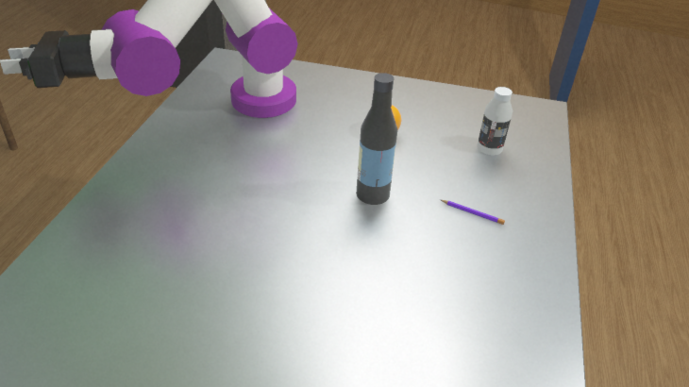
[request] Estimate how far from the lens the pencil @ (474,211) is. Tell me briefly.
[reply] The pencil @ (474,211) sits 1023mm from the camera.
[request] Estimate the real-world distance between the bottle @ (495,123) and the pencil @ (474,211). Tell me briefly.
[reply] The bottle @ (495,123) and the pencil @ (474,211) are 196mm apart.
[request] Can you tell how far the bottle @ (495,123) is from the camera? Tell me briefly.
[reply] Relative to the camera, the bottle @ (495,123) sits at a depth of 1117mm.
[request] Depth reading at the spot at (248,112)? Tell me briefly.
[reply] In this image, the depth of the spot at (248,112) is roughly 1221mm.
